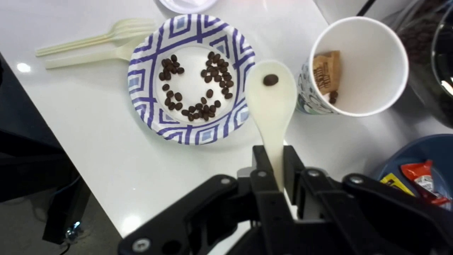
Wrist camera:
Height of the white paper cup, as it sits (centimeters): 11.5
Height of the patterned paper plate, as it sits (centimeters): 4.1
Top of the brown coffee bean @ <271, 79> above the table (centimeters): 16.3
